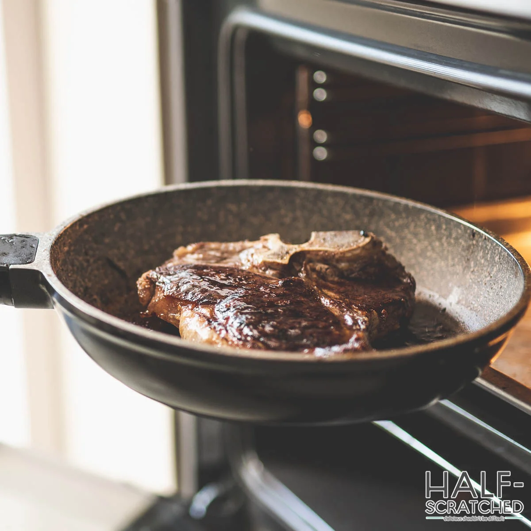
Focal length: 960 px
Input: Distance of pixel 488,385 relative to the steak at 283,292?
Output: They're about 0.191 m apart.
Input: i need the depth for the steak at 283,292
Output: 0.540 m from the camera.
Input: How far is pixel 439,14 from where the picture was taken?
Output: Maybe 0.586 m.
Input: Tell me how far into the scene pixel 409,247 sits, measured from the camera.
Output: It's about 0.642 m away.
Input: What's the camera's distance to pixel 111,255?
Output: Somewhere near 0.620 m.
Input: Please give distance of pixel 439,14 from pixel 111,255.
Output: My estimate is 0.255 m.
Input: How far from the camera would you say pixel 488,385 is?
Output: Roughly 0.651 m from the viewpoint.
